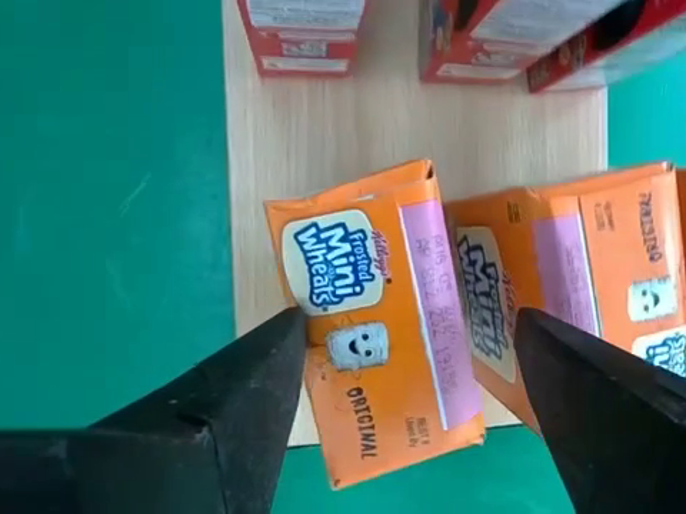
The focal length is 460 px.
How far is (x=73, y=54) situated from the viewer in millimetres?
260

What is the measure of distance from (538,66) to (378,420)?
0.191m

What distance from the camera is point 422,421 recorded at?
0.111m

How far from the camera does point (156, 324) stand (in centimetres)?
27.0

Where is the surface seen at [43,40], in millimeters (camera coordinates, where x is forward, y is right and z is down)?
(259, -158, -115)

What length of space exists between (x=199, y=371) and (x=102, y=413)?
0.236m

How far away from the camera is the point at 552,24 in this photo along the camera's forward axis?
0.502 feet

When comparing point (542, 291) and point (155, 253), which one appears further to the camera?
point (155, 253)

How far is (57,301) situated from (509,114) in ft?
0.856

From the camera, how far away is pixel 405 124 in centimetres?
22.9

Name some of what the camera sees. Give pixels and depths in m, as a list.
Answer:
- red boxes [302, 33]: 0.169 m

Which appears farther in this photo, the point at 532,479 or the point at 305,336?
the point at 532,479

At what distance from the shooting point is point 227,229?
270 mm

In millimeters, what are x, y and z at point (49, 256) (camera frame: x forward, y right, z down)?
(264, -159, 0)

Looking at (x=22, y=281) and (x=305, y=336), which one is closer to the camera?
(x=305, y=336)

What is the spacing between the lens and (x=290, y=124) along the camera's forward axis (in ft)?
0.738

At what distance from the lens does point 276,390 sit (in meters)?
0.084
